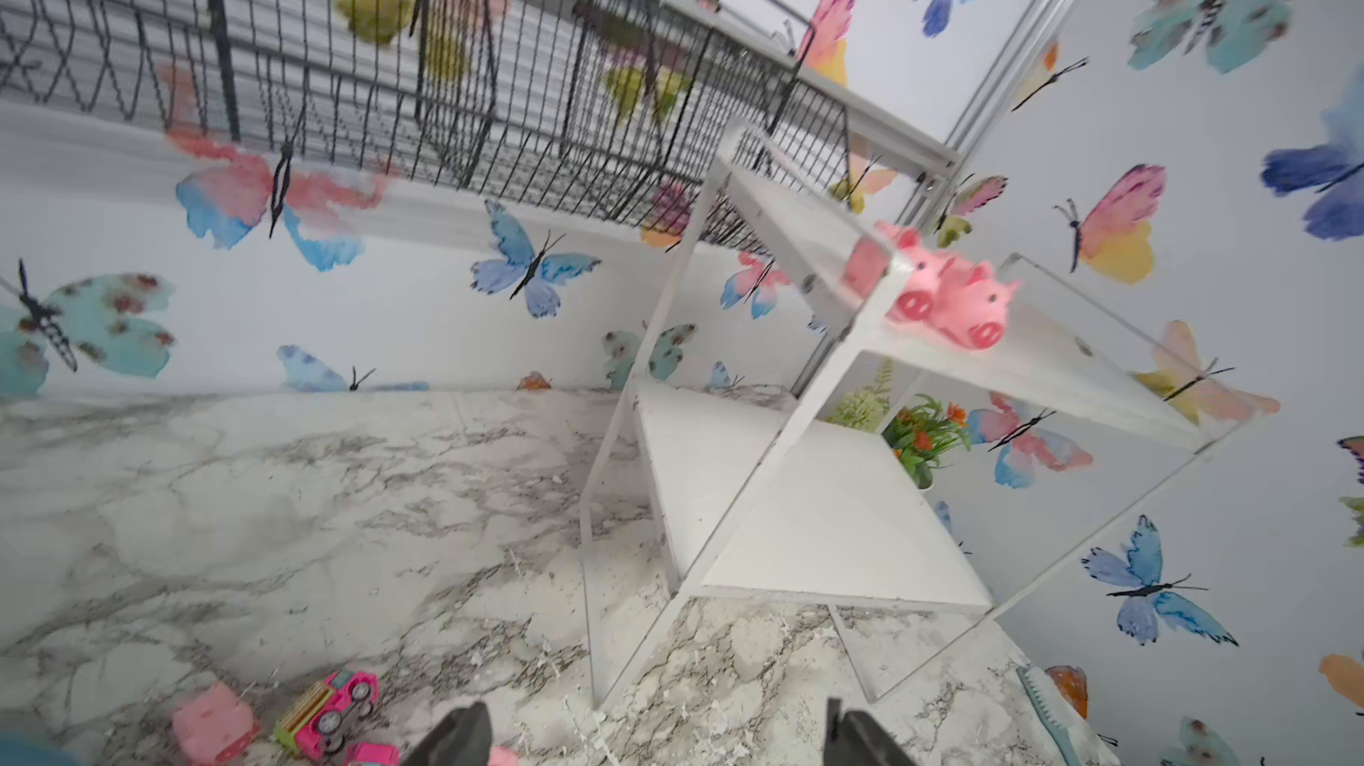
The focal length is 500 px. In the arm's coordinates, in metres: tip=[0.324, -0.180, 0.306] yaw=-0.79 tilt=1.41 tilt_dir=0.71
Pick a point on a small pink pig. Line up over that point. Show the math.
Small pink pig: pixel (969, 314)
Where the gripper would land: below the image
Error right in the image ≈ 0.121 m
Error up in the image ≈ 0.155 m
Image right, in the arm's axes = (cos(yaw), sin(yaw)) = (cos(-0.79), sin(-0.79)) = (0.704, -0.710)
Image up, in the arm's axes = (-sin(yaw), cos(yaw)) = (0.710, 0.704)
Move = error right × image right + error up × image up = 0.121 × (0.704, -0.710) + 0.155 × (0.710, 0.704) = (0.195, 0.023) m
Target = tip + move = (0.324, -0.180) + (0.195, 0.023) = (0.519, -0.157) m
Length of the move = √(0.195² + 0.023²) = 0.196 m
Lined up to begin with (within 0.02 m)? 0.196 ≥ 0.02, so no
